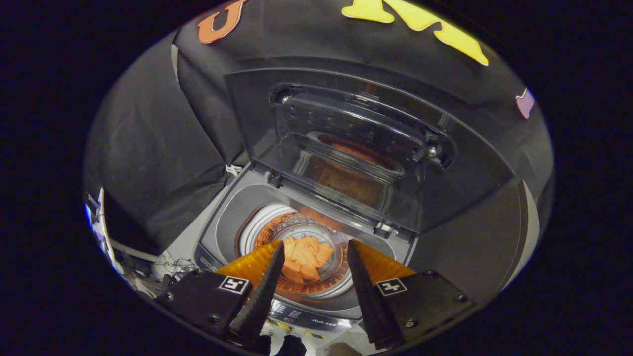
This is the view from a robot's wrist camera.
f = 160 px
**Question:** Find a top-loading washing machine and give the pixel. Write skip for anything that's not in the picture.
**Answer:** (222, 232)

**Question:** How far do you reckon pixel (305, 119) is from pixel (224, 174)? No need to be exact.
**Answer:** 110 cm or so.

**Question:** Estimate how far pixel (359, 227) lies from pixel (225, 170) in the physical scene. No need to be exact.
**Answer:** Best guess: 108 cm.

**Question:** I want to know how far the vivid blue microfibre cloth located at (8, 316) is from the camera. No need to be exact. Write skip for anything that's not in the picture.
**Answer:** skip

